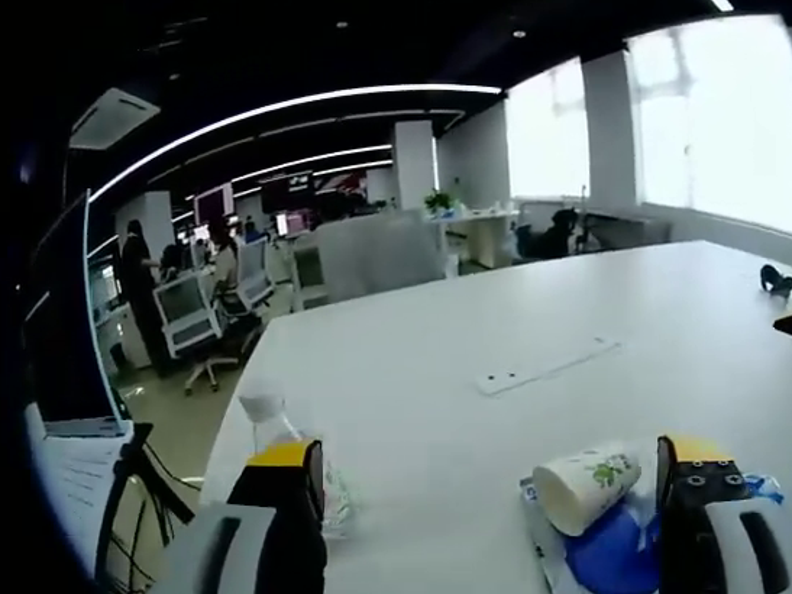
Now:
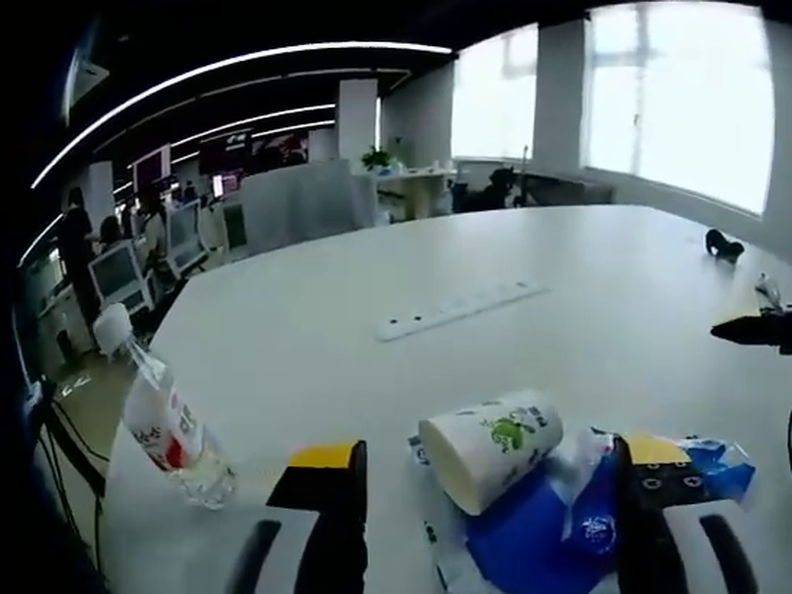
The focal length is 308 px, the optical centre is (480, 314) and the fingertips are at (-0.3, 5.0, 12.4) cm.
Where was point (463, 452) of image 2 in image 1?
[575, 488]
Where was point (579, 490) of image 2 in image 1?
[651, 515]
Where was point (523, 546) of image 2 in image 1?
[608, 557]
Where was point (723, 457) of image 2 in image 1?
[762, 487]
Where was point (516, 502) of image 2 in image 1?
[603, 525]
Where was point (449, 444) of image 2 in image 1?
[563, 483]
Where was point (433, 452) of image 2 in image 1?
[545, 490]
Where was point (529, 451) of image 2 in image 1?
[618, 487]
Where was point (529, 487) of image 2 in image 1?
[612, 514]
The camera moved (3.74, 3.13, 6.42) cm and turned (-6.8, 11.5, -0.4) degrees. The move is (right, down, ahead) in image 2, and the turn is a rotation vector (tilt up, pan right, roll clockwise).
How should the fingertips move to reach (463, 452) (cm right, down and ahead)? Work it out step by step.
Match in image 1: (575, 488)
Lens distortion: too large to triangulate
Depth by eye ≈ 15.7 cm
Right of the camera ≈ -0.9 cm
Down from the camera ≈ 7.6 cm
Offset = (right, down, depth) - fingertips = (-0.9, 7.6, 15.7) - (-0.3, 5.0, 12.4) = (-0.6, 2.6, 3.3) cm
Would the fingertips close on that exact spot? no
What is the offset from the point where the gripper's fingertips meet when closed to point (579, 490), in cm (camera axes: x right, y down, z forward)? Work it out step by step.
Match in image 1: (651, 515)
Lens distortion: too large to triangulate
Depth by eye ≈ 16.1 cm
Right of the camera ≈ 6.2 cm
Down from the camera ≈ 10.9 cm
Offset = (right, down, depth) - fingertips = (6.2, 10.9, 16.1) - (-0.3, 5.0, 12.4) = (6.5, 5.9, 3.7) cm
Would the fingertips close on that exact spot? no
